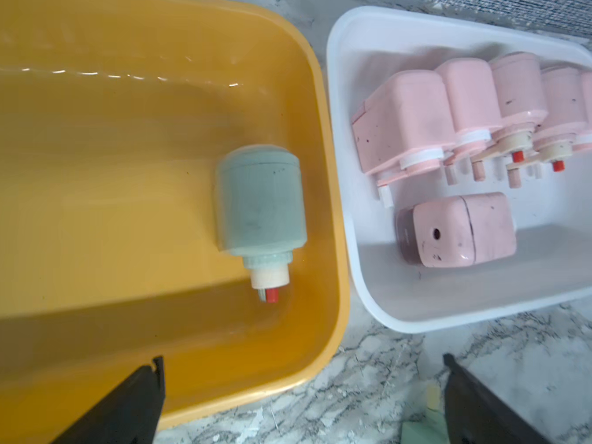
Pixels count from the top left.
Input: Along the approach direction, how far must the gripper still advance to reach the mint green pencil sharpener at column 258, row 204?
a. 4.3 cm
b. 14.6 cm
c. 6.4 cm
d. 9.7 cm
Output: d
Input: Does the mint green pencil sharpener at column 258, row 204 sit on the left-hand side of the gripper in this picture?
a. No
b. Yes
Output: b
